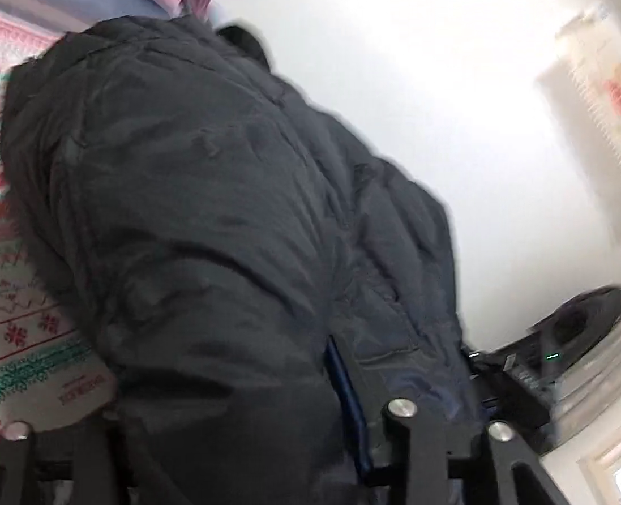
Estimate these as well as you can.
quick q: the surface at 294,337 under 0.16 m from the cam? True or false? True
Using depth, how far is the surface at 294,337 from the large black puffer jacket at 204,216? 0.040 m
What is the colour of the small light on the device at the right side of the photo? Green
does the large black puffer jacket at 204,216 sit further than 0.05 m away from the lens
True or false? True
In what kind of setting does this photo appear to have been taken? The photo appears to have been taken indoors.
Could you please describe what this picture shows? The picture shows a dark, padded garment close to the camera, with parts of a black gripper along the bottom edge, a white surface behind, and a patterned cloth at the left.
